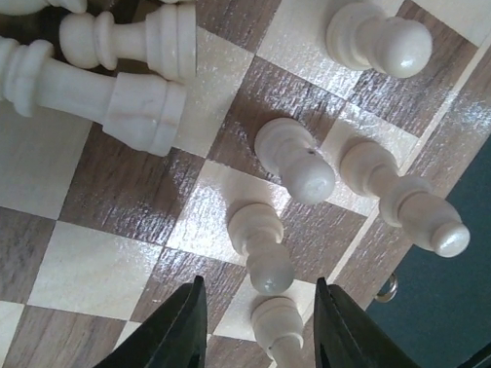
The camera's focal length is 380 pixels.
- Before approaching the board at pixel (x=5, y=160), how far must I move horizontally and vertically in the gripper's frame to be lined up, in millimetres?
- It's 62 millimetres to the left and 34 millimetres up in the gripper's frame.
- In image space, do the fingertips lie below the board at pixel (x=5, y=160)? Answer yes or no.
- Yes.
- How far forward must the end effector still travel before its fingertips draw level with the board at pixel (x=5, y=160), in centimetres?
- It's 1.1 centimetres.
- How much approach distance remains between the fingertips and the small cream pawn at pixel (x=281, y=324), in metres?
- Approx. 0.019 metres.
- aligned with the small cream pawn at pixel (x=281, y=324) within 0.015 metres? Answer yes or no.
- no
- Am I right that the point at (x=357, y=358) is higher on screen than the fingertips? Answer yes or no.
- No.
